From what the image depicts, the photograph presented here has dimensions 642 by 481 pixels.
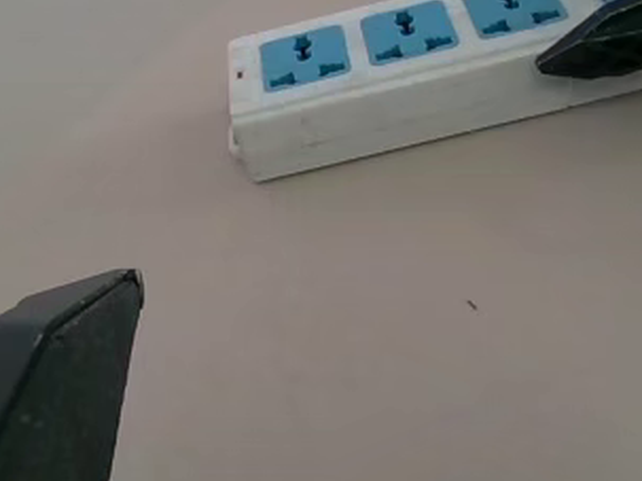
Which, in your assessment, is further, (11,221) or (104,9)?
(104,9)

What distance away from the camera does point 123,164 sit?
0.352 m

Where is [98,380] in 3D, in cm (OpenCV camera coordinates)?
(-2.3, 1.5, 8.8)

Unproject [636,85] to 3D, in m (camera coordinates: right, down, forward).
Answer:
(0.116, -0.057, 0.308)

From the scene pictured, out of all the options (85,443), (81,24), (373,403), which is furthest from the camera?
(81,24)

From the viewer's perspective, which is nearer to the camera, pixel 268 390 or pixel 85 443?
pixel 85 443

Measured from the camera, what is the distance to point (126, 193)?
340mm

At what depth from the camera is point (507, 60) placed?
0.979 ft

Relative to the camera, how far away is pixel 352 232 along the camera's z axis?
298 mm

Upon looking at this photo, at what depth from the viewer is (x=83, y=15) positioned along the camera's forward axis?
0.438 meters

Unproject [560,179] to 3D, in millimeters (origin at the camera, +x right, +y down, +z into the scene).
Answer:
(83, -22, 292)

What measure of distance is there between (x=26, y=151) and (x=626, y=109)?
251 millimetres

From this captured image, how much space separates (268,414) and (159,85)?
0.608ft

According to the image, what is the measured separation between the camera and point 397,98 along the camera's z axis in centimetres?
30.6

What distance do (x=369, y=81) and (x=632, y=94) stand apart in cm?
9.9

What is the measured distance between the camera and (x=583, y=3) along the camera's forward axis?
1.000 feet

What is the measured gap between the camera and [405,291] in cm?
27.6

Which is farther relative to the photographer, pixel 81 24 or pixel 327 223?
pixel 81 24

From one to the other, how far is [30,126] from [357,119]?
0.164 metres

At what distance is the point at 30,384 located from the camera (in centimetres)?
7.0

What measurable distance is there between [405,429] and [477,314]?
4.5cm

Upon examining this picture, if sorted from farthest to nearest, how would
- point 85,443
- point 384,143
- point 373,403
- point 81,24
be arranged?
point 81,24, point 384,143, point 373,403, point 85,443
